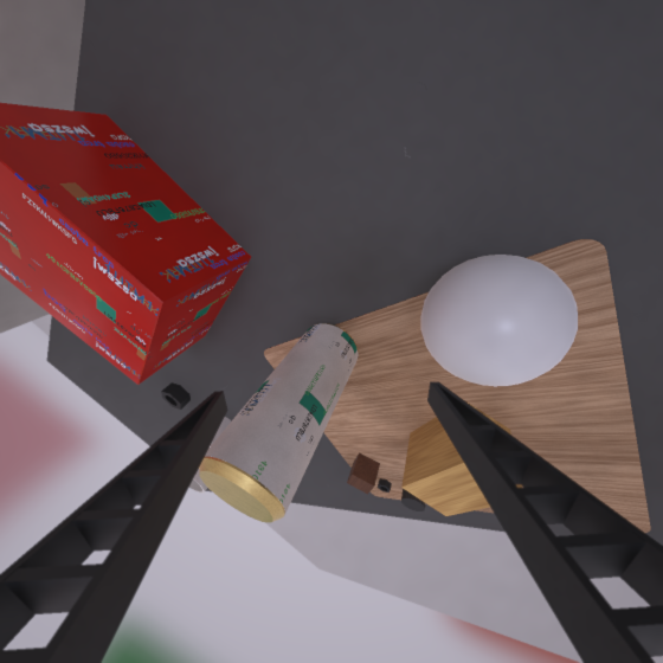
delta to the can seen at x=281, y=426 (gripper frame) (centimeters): 2 left, 4 down, 3 forward
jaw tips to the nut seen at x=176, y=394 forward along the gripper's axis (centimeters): 26
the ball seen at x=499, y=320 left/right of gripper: right
